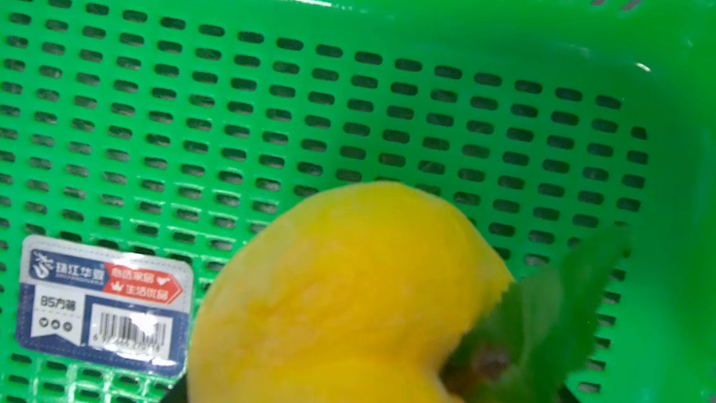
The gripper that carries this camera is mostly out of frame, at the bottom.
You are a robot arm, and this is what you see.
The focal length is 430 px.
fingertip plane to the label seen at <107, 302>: 36 mm
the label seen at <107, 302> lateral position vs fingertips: 80 mm to the left
